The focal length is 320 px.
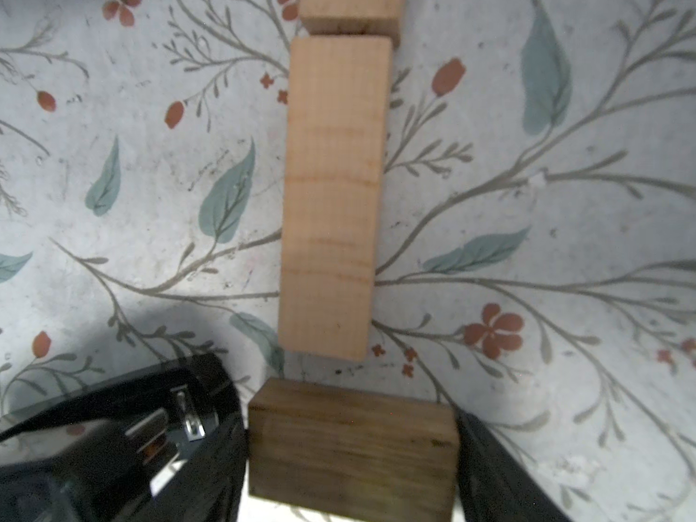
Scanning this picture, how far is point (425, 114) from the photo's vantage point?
0.283ft

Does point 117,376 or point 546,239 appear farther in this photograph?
point 117,376

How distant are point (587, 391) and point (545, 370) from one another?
0.041ft

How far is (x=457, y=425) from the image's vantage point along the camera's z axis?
94 millimetres

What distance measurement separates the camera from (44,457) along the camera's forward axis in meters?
0.074

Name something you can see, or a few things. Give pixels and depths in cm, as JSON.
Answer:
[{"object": "darker wood block", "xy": [351, 455], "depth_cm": 8.7}]

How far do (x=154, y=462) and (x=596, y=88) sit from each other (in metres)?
0.150

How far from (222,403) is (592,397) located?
0.112 m

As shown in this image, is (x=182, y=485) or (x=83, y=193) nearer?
(x=182, y=485)

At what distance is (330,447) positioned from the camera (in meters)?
0.088

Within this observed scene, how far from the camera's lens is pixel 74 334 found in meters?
0.123

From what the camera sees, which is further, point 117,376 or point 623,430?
point 117,376

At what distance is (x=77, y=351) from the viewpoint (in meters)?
0.123

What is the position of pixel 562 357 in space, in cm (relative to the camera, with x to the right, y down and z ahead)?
(6.1, 2.5, 8.9)

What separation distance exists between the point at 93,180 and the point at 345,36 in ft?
0.322

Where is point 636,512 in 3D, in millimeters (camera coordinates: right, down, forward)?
(83, 68, 92)

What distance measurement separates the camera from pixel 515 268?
3.46 inches

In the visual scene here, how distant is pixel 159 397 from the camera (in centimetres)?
10.5
